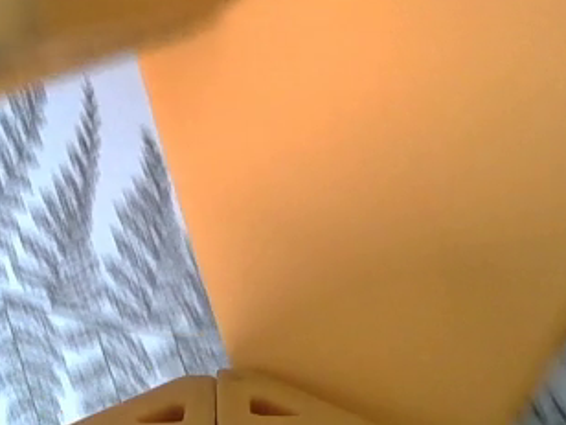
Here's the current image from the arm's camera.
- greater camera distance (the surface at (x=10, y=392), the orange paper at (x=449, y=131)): the surface at (x=10, y=392)
